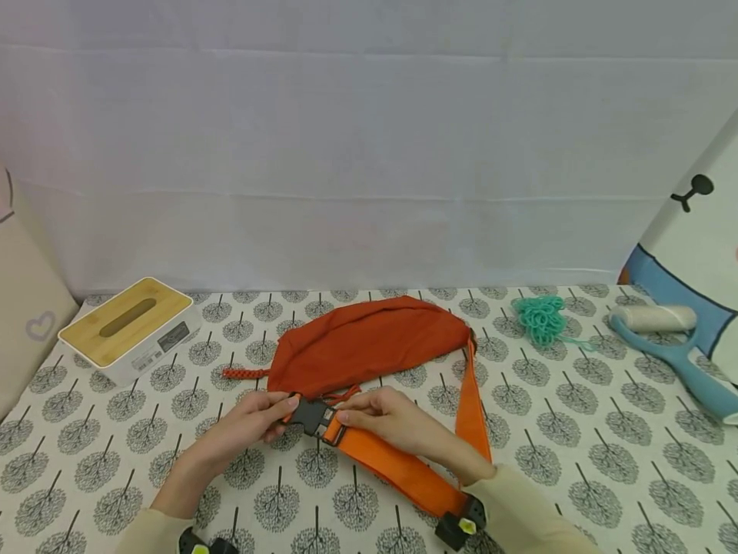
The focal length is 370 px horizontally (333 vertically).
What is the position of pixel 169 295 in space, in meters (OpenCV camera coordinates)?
(-0.312, 0.032, 0.542)

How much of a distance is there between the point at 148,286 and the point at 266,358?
235mm

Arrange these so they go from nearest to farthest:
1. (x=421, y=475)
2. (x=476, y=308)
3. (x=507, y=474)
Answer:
(x=507, y=474) → (x=421, y=475) → (x=476, y=308)

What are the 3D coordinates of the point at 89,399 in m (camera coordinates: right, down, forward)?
(-0.388, 0.189, 0.472)

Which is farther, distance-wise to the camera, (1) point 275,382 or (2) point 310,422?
(1) point 275,382

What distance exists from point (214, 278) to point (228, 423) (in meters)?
0.33

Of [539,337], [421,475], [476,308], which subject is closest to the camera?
[421,475]

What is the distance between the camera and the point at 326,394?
49.4cm

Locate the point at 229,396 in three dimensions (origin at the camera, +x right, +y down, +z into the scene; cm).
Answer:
(-19.6, 18.6, 49.5)

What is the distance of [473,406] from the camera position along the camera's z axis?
0.48 metres

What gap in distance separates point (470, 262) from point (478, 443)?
31.2 centimetres

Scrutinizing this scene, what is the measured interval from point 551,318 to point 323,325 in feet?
1.12

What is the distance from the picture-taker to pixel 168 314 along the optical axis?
51.4 cm

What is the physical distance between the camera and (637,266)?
27.29 inches

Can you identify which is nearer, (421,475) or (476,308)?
(421,475)

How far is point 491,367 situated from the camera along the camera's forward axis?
0.56 metres

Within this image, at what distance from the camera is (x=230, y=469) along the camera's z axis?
42.5 centimetres

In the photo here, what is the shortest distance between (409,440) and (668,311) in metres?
0.48

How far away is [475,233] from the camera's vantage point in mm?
599

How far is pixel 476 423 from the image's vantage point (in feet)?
1.54

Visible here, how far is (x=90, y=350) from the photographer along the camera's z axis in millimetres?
460

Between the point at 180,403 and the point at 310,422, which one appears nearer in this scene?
the point at 310,422

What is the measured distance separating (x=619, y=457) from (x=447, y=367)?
0.22 metres
